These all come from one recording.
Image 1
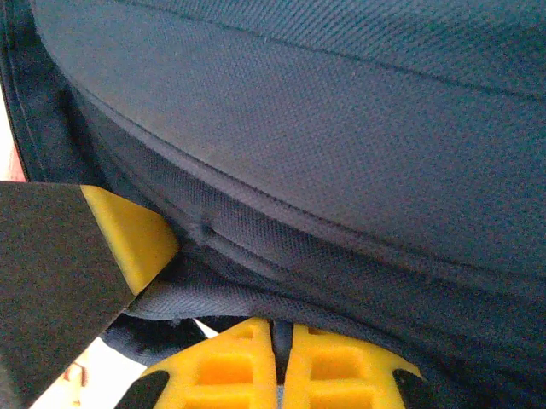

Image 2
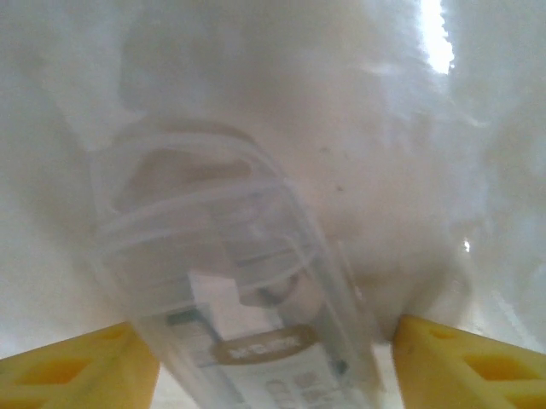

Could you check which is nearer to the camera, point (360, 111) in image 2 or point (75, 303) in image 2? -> point (360, 111) in image 2
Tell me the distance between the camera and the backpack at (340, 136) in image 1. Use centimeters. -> ~6 cm
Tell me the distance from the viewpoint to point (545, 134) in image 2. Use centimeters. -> ~6 cm
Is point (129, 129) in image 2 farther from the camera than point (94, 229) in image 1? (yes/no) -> no
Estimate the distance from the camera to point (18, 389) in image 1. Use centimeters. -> ~7 cm
